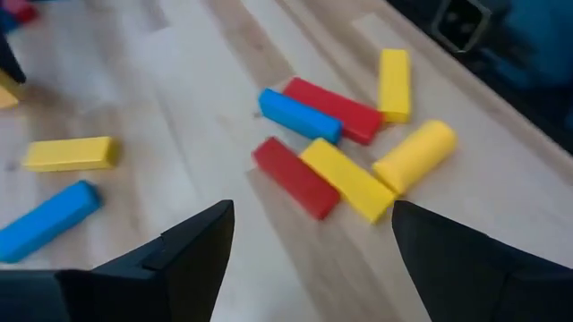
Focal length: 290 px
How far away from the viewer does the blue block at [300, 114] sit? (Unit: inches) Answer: 9.4 in
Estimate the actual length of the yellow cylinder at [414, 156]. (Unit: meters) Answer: 0.064 m
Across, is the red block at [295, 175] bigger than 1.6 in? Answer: no
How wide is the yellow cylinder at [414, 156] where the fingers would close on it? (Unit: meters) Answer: 0.030 m
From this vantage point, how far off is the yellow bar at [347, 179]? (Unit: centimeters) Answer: 21.7 cm
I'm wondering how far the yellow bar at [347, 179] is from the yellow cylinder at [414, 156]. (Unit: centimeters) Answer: 4.9 cm
